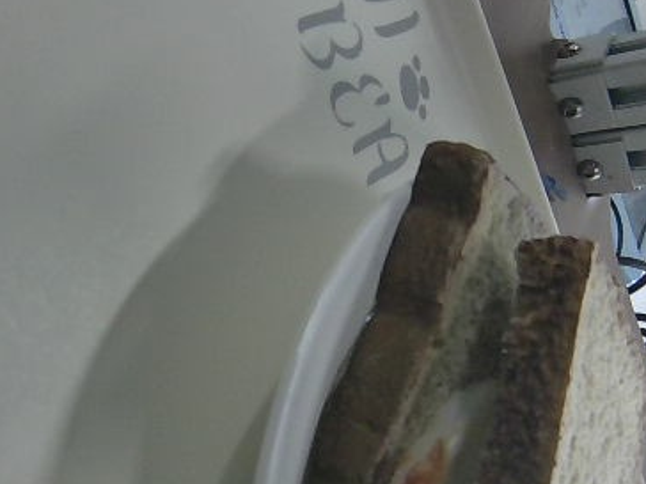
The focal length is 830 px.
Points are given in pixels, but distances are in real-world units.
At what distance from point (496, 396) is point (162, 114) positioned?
0.307ft

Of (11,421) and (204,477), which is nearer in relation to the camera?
(11,421)

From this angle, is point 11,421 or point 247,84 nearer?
point 11,421

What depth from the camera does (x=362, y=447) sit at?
16.9cm

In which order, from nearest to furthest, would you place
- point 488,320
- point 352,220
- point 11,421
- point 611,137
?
point 11,421
point 488,320
point 352,220
point 611,137

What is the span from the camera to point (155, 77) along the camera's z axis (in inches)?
6.98

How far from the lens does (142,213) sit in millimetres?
171

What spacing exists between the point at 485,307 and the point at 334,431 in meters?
0.046

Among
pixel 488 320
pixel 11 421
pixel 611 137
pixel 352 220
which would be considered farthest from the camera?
pixel 611 137

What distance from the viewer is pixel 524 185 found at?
0.322 m

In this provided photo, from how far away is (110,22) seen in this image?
0.168m

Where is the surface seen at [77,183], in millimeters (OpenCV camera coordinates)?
(-48, -11, 158)

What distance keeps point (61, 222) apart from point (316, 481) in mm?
74

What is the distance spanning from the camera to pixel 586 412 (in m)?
0.185

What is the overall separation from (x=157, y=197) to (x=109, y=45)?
3.3 cm

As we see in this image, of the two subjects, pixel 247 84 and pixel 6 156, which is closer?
pixel 6 156

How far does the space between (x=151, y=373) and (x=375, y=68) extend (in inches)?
4.97

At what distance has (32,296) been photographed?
0.147 metres

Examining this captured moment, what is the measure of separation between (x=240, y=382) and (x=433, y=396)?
0.046 m

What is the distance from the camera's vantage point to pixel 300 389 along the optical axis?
17.1 centimetres

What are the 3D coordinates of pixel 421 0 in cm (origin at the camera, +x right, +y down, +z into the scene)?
(3.2, -8.0, 28.0)

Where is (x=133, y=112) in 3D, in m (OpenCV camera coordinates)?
(-0.040, -0.027, 0.171)

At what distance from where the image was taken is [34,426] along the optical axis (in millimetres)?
146
